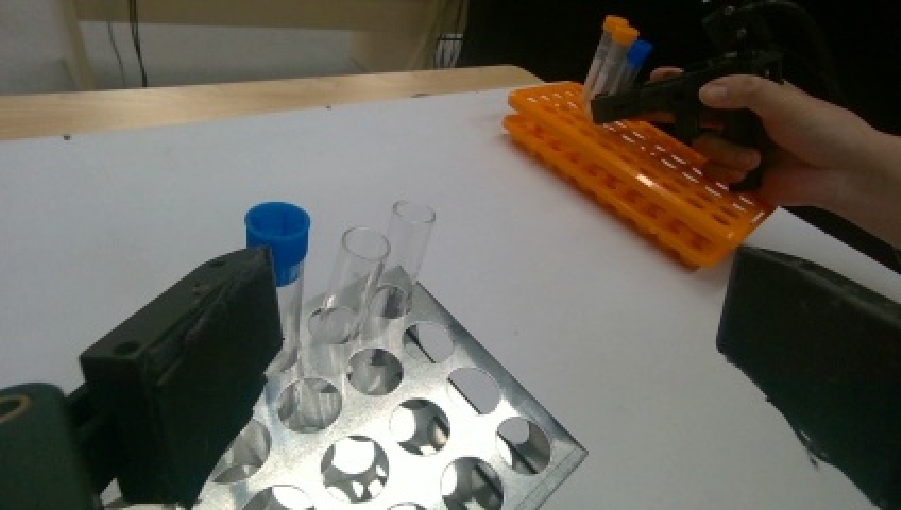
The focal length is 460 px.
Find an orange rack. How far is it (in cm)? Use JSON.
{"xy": [623, 162], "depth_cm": 39.5}
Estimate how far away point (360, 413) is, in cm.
13.8
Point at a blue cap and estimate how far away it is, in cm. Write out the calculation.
Pixel: (277, 219)
Endpoints: (247, 244), (307, 244)
Apparent size = 307 - 247 = 60 px
Real size ≈ 1.5 cm
Distance from the camera = focal length × real size / apparent size = 460 × 1.5 / 60 = 11.5 cm
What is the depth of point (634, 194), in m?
0.41
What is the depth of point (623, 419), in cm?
25.3
